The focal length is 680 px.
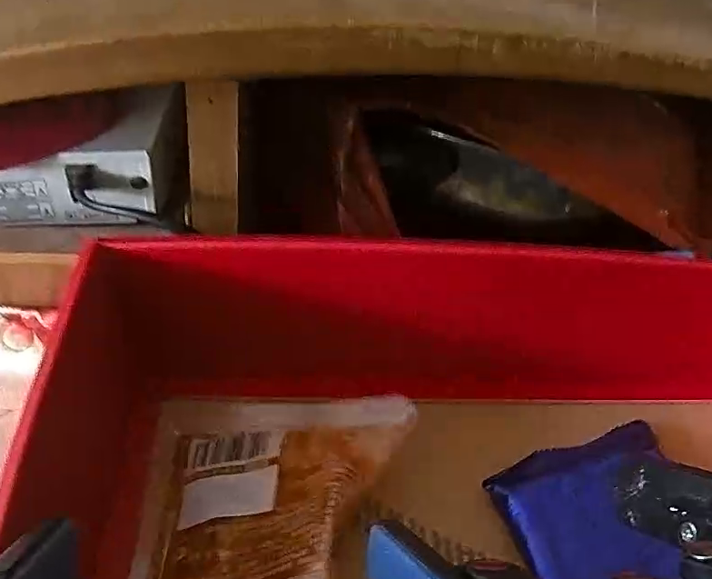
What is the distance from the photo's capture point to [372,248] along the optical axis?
0.727ft

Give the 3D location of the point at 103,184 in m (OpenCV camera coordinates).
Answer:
(-0.104, -0.046, 0.269)

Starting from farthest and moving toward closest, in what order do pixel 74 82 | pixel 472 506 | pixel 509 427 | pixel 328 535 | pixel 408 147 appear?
pixel 408 147
pixel 509 427
pixel 472 506
pixel 74 82
pixel 328 535

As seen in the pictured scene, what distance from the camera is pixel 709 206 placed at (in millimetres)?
434

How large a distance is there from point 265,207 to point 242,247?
3.90 inches

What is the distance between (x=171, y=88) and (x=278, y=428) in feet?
0.554

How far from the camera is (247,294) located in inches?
8.99

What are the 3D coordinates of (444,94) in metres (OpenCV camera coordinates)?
(0.047, -0.098, 0.332)

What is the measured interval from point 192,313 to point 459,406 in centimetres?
10.7

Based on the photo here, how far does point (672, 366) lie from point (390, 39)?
0.170 m

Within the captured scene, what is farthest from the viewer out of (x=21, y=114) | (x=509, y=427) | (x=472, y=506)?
(x=21, y=114)

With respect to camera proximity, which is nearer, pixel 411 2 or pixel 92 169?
pixel 411 2

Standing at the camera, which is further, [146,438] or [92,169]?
[92,169]

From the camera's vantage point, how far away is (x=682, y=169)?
0.371 metres

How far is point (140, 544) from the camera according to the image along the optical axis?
0.197 metres

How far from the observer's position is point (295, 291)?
22.8 centimetres

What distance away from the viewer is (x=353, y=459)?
0.676ft

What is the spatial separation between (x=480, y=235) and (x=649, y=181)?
0.345ft

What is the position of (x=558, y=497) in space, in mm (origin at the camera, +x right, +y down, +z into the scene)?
(71, 68, 218)

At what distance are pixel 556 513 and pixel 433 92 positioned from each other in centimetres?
20.8

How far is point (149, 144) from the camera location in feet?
0.880

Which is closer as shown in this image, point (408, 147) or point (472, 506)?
point (472, 506)

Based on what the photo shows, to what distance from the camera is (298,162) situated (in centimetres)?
31.9
